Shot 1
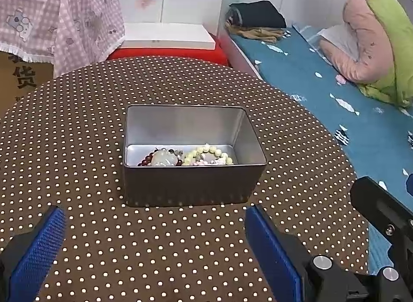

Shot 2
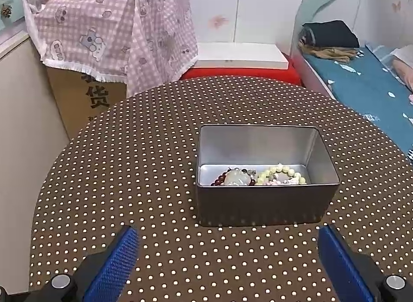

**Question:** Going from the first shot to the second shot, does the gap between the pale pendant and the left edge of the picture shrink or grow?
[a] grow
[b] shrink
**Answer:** a

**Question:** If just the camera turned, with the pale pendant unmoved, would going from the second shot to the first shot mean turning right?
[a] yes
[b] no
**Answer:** a

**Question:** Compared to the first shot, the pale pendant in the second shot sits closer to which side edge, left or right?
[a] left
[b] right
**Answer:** b

